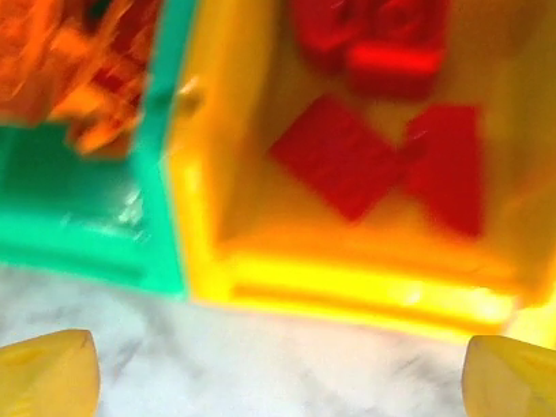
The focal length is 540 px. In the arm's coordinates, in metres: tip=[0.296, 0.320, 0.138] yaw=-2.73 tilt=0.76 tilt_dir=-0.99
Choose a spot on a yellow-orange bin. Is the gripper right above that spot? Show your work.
Yellow-orange bin: at (360, 281)
Where the gripper would land: (331, 344)
Error right in the picture ≈ 0.013 m
Error up in the picture ≈ 0.020 m
Picture right, in the arm's axes = (cos(yaw), sin(yaw)) = (cos(-2.73), sin(-2.73)) = (-0.916, -0.400)
Picture up, in the arm's axes = (-sin(yaw), cos(yaw)) = (0.400, -0.916)
Move = error right × picture right + error up × picture up = 0.013 × (-0.916, -0.400) + 0.020 × (0.400, -0.916) = (-0.004, -0.024) m
Target = tip + move = (0.296, 0.320) + (-0.004, -0.024) = (0.292, 0.296) m
Distance to move = √((-0.004)² + (-0.024)²) = 0.024 m
Lined up (within 0.02 m)? 0.024 ≥ 0.02, so no
